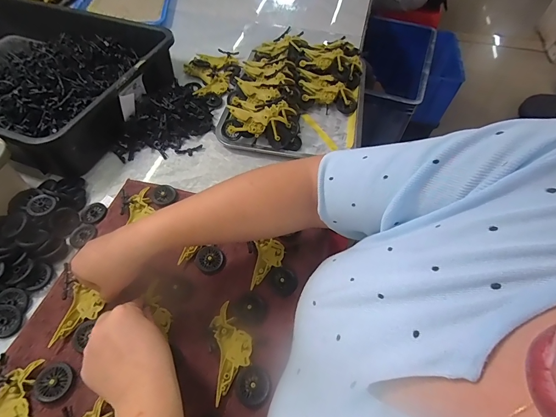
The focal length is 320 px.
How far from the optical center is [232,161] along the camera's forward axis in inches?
22.03

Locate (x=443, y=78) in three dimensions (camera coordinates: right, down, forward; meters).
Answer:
(0.665, -0.523, 1.286)

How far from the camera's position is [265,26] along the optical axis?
2.794ft

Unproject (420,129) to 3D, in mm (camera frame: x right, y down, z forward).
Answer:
(645, -360, 1452)

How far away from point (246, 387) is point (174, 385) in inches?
3.76

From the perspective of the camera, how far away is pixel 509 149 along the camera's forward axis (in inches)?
8.80

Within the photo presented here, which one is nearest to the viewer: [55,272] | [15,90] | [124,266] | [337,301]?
[337,301]

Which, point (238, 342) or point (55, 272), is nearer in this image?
point (238, 342)

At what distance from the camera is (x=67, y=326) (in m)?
0.38

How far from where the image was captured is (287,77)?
63.2 centimetres

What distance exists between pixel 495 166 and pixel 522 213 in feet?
0.13

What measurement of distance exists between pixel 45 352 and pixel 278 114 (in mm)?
467

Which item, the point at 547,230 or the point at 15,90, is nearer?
the point at 547,230

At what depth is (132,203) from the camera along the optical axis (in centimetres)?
48.2

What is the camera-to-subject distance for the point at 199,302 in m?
0.40

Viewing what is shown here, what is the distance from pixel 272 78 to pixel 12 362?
580 mm

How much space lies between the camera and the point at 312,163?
0.35 m

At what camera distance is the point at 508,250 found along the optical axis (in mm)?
194

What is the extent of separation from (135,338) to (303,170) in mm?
235

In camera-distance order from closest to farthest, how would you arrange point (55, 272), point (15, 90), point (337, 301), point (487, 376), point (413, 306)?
point (487, 376)
point (413, 306)
point (337, 301)
point (55, 272)
point (15, 90)

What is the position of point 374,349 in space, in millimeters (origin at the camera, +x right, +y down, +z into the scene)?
(68, 100, 231)

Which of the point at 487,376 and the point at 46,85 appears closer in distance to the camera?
the point at 487,376

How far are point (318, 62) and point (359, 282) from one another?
543 mm
